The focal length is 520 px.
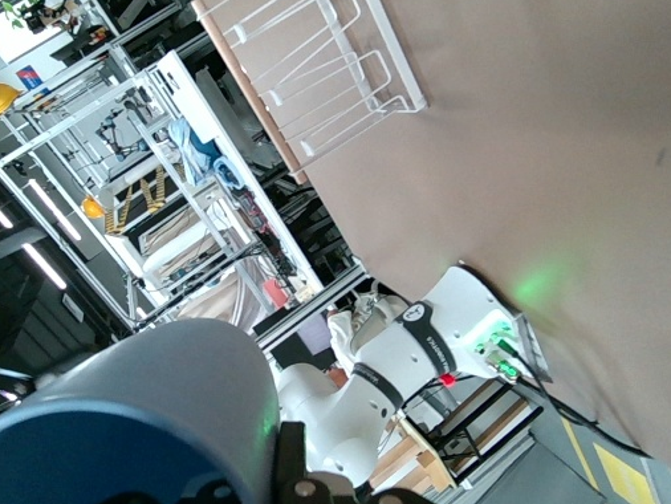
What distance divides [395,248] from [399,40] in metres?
0.621

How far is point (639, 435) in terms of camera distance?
28.79 inches

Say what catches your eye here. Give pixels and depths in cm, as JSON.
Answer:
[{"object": "cup", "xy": [106, 444], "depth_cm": 16.4}]

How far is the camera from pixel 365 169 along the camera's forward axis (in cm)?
103.6

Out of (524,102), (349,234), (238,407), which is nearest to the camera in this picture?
(238,407)

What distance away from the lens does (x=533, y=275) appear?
715 mm

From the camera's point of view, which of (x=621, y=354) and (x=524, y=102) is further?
(x=621, y=354)

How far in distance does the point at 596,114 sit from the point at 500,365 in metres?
0.519

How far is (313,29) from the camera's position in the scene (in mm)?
792

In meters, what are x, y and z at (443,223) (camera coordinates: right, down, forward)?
(0.180, -0.047, 0.870)

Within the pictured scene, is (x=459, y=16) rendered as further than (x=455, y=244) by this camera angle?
No

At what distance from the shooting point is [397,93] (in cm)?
71.8

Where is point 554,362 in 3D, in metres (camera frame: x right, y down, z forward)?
(0.347, 0.176, 0.824)

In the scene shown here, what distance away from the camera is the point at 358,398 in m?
0.810

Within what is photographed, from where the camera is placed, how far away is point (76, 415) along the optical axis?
15.5 centimetres

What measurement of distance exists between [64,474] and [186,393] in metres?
0.065

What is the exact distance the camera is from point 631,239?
1.661 feet
